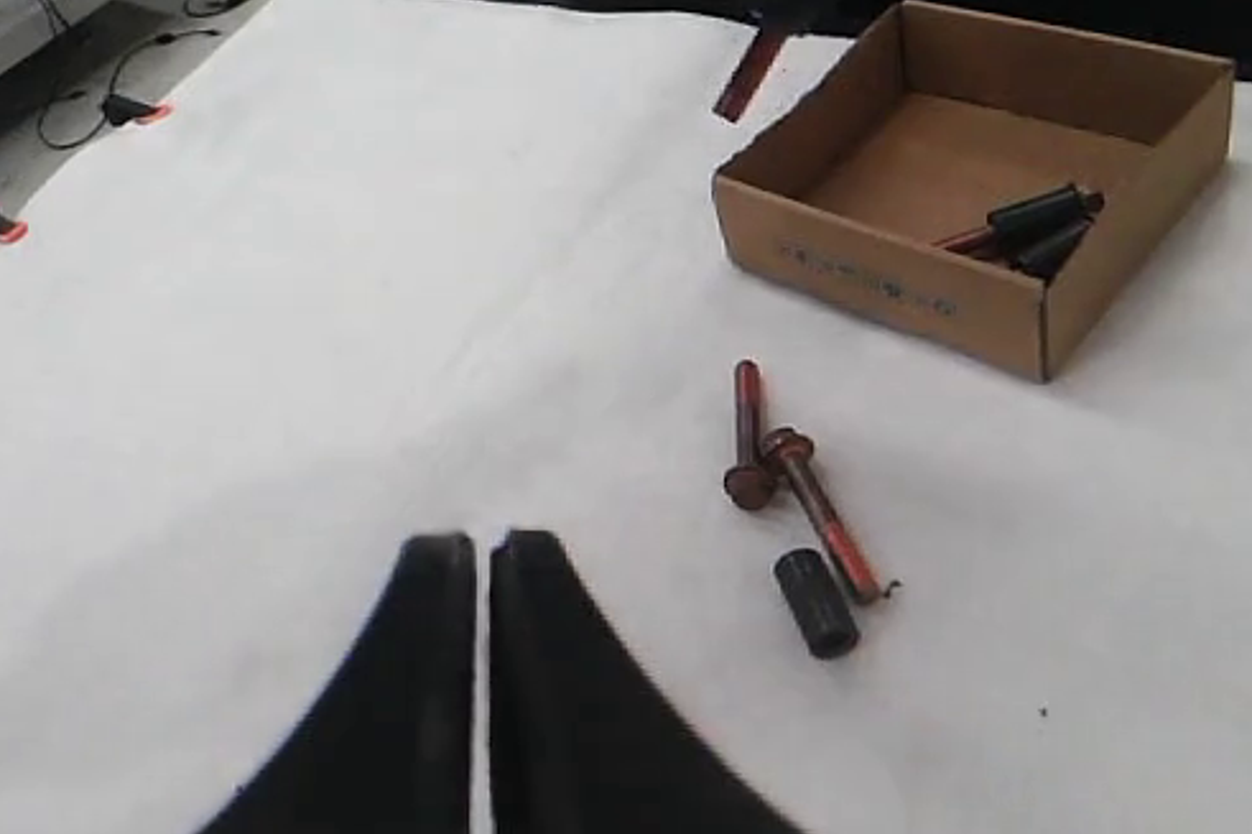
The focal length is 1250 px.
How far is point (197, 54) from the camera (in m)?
2.635
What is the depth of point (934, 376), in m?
0.488
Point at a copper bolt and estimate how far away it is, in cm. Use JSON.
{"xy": [748, 480], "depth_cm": 46.3}
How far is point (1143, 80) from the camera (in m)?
0.526
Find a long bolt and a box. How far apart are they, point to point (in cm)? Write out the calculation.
Long bolt: pixel (789, 447), depth ≈ 47.0 cm
Box: pixel (952, 116), depth ≈ 59.4 cm
Offset across the image ≈ 17.6 cm
Depth offset = 59.4 − 47.0 = 12.4 cm
Distance = √(offset across the image² + depth offset²) = √(17.6² + 12.4²) = 21.5 cm
